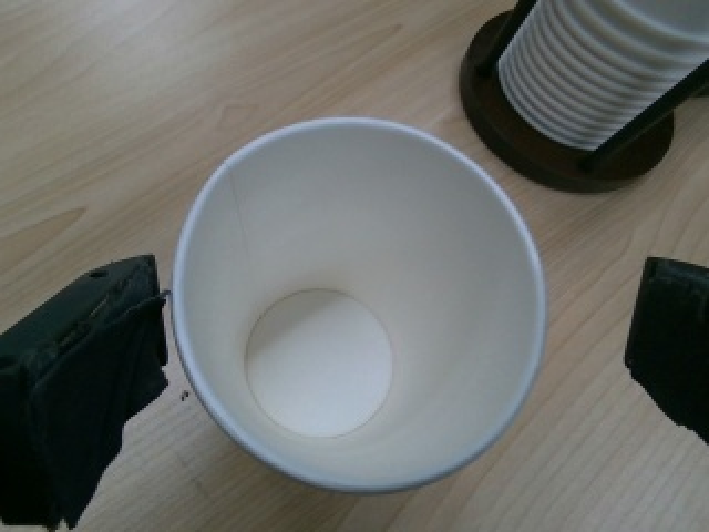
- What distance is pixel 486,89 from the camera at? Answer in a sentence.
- From the lens, pixel 486,89 is about 22.5 cm away.
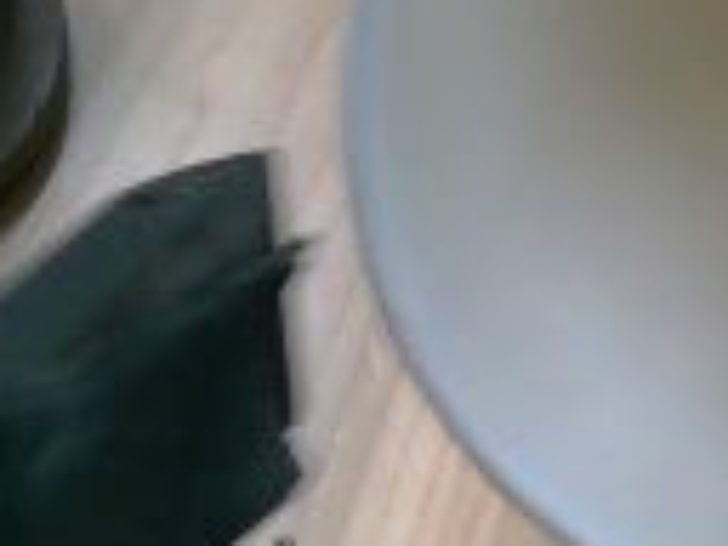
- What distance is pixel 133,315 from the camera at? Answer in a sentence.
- From the lens, pixel 133,315 is about 7.8 cm away.
